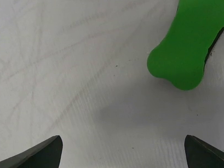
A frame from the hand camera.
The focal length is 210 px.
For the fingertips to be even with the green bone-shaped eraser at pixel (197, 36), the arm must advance 47 mm.
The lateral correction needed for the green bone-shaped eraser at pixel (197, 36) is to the right.
